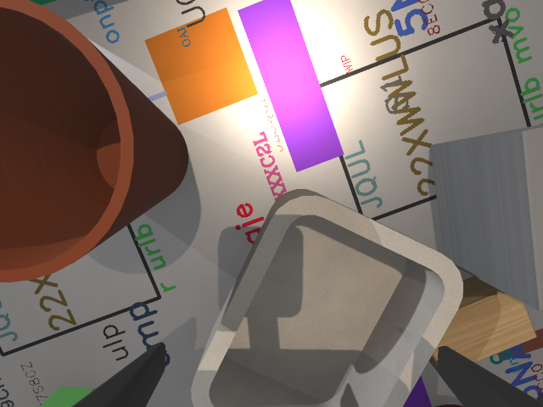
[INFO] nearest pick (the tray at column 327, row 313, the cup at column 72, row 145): the cup
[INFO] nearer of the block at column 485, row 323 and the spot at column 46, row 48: the spot at column 46, row 48
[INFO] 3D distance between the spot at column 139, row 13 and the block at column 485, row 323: 21.2 cm
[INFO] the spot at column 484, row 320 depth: 14.2 cm
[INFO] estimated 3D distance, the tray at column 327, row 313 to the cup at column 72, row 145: 14.1 cm
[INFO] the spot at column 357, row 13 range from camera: 14.8 cm
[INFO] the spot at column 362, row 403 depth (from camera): 14.2 cm
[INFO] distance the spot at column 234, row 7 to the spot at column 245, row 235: 10.8 cm
